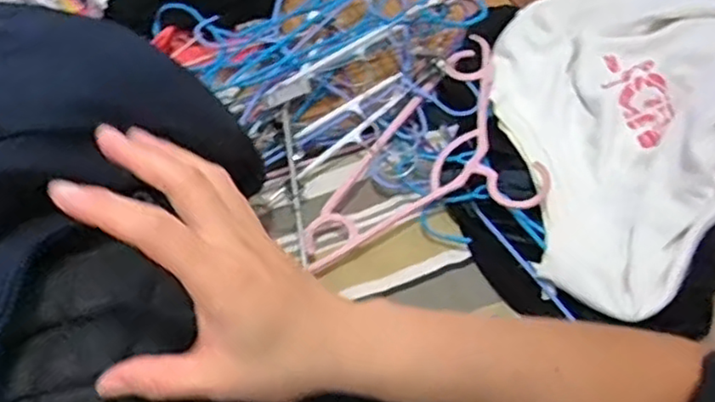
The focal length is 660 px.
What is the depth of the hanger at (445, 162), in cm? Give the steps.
Edges: (485, 21), (317, 274)
Actual size: about 34.7 cm
Apparent size = sqrt((485 - 317)^2 + (274 - 21)^2) = 304 px
Depth = focal length * actual size / apparent size = 660 * 34.7 / 304 = 75.3 cm
